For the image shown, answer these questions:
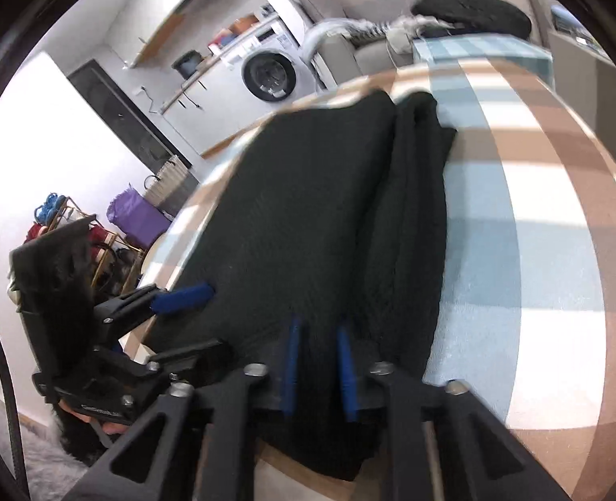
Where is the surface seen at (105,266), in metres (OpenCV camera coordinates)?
(-1.330, 0.087, 1.202)

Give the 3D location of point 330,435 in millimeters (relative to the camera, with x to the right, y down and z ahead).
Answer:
(10, 88, 92)

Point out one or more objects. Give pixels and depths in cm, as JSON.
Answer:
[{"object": "purple bag", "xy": [136, 214], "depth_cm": 132.9}]

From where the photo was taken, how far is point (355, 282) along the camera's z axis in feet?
0.415

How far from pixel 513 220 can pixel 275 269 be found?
15.9cm

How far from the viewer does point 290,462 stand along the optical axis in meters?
0.102

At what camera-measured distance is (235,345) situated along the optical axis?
13.9cm

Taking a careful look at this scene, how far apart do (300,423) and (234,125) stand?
286.1cm

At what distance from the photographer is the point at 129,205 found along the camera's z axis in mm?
1296

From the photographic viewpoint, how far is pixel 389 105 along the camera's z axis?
19.9cm

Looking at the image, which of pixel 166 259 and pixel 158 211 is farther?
pixel 158 211

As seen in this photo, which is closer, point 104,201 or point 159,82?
point 104,201

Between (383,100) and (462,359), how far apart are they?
9.05 inches

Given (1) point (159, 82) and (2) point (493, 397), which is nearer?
(2) point (493, 397)

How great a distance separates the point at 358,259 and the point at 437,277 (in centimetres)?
4.7

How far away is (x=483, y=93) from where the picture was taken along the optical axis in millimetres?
202

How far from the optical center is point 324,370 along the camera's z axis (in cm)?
10.2

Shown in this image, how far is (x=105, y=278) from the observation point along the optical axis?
3.972 feet
